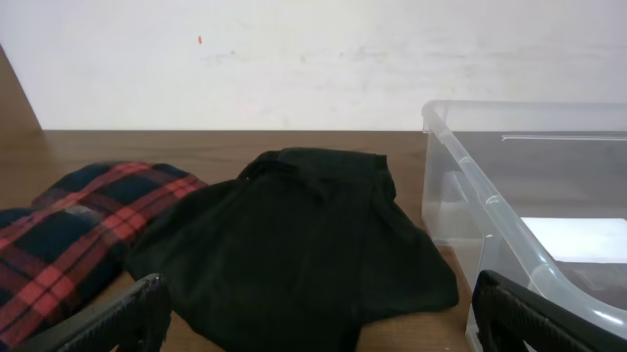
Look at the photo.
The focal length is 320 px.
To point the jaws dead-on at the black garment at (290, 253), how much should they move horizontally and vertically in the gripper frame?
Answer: left by 0.021 metres / down by 0.109 metres
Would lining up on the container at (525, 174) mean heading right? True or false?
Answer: true
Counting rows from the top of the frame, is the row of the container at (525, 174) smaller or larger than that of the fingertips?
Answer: smaller
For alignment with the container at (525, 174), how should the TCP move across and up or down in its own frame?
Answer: right by 0.251 metres / down by 0.091 metres
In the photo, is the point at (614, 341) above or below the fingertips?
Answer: below
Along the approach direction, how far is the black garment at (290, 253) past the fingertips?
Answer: 0.147 metres
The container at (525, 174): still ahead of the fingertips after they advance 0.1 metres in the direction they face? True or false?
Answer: true
